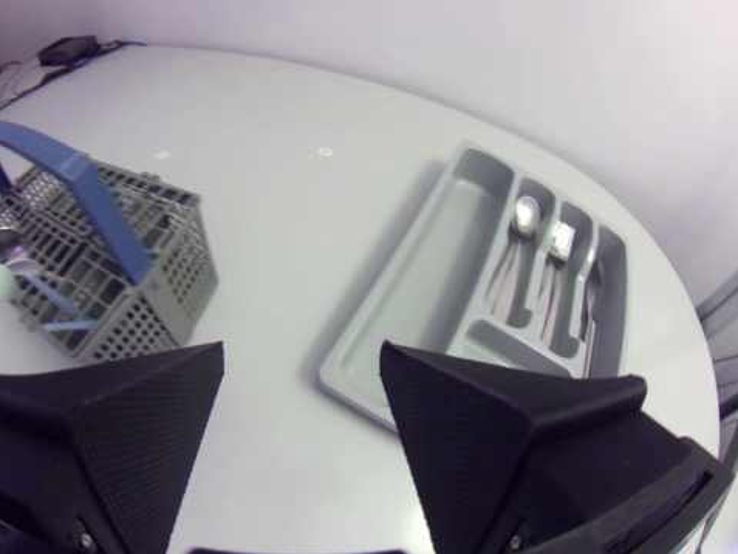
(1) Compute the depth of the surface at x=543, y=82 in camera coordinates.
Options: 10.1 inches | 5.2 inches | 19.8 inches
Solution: 19.8 inches
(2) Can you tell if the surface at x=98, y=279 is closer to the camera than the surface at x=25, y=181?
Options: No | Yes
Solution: Yes
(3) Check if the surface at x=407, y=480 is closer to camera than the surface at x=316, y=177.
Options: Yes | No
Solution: Yes
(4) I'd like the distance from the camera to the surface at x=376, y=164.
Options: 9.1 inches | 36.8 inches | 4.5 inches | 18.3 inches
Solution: 18.3 inches
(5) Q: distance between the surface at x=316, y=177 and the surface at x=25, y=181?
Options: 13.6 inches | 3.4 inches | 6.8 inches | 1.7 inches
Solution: 13.6 inches
